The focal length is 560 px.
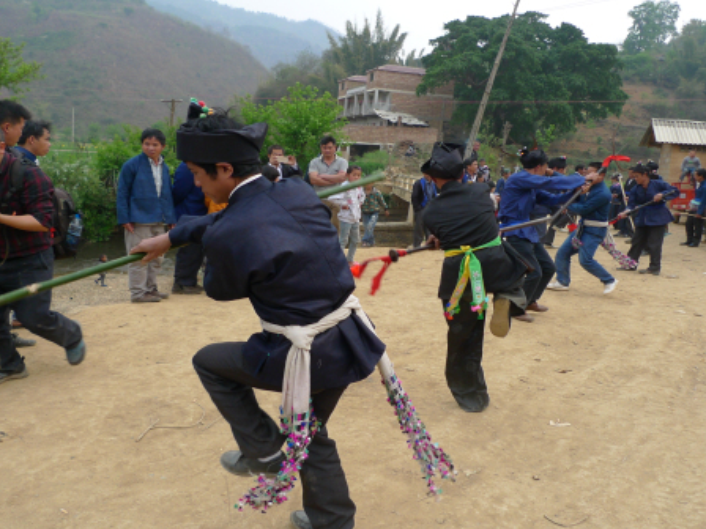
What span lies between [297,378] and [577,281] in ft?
25.5

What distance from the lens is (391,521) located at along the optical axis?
2.81m

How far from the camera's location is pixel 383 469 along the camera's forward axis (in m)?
3.27

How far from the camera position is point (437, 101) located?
44258 millimetres

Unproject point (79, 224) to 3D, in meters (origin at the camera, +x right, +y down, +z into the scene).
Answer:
(-2.26, -0.33, 4.72)

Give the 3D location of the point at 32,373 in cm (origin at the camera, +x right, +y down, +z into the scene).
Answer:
(-255, 87, 454)

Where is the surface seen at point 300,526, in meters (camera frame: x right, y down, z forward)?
(-0.26, 1.28, 2.70)

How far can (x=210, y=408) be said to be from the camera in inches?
158

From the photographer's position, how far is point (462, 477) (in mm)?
3244

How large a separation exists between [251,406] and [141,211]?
494 centimetres

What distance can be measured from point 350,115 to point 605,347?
44904 mm

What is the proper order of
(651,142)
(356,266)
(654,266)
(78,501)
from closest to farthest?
(78,501) → (356,266) → (654,266) → (651,142)

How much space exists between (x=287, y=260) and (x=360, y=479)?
164cm

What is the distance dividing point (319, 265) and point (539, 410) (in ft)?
8.99

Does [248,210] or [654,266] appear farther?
[654,266]

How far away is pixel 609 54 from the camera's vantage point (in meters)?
39.0

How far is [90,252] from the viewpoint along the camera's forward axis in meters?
15.7

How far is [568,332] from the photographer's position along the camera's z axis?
613 centimetres

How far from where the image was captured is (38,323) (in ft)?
13.8

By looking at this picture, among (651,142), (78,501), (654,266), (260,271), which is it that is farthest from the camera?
(651,142)

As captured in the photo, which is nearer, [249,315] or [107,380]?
[107,380]

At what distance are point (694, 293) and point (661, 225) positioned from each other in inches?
63.1

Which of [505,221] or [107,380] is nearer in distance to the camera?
[107,380]
